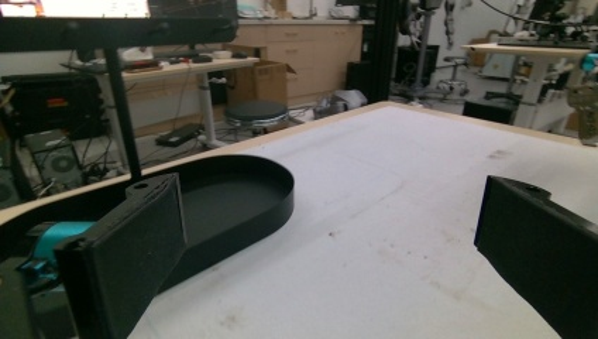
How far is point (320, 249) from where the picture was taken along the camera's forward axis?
28.8cm

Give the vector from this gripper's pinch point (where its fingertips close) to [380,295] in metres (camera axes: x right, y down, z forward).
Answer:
(0.054, 0.092, 0.126)

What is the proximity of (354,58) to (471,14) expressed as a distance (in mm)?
1977

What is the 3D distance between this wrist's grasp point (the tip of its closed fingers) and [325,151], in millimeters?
388

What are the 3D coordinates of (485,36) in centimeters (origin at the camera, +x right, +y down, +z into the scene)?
(262.5, -187.6, 426.9)

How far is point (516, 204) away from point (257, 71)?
7.534 feet

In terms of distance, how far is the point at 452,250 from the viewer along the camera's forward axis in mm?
287

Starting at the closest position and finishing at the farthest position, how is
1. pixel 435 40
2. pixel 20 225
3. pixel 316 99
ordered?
pixel 20 225 < pixel 316 99 < pixel 435 40

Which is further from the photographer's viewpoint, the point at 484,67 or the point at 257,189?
the point at 484,67

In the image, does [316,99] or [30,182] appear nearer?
[30,182]

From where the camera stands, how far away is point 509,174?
1.410 feet

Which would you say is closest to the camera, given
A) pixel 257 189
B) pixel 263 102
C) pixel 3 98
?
pixel 257 189

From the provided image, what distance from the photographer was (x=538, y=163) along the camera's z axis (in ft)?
1.530

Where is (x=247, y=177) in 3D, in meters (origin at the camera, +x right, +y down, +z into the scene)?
(-0.069, 0.010, 0.413)

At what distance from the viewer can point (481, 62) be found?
4.246 metres

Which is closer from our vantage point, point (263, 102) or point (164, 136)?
point (263, 102)

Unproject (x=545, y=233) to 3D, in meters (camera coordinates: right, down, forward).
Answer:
(0.056, 0.015, 0.070)

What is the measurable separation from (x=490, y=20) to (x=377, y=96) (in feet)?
12.361

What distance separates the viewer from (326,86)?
11.149 ft

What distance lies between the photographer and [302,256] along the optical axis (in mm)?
280

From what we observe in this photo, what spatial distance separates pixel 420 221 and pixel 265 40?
8.871 feet

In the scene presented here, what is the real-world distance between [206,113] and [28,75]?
134.1 centimetres

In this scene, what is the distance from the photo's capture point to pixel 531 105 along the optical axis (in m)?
1.756

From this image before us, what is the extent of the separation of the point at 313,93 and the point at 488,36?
9.471 ft

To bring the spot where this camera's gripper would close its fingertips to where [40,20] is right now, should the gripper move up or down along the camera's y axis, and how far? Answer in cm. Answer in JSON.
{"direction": "up", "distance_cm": 12.1}

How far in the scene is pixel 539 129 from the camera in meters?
1.943

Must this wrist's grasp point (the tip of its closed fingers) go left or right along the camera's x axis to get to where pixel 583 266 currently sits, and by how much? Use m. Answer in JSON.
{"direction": "right", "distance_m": 0.047}
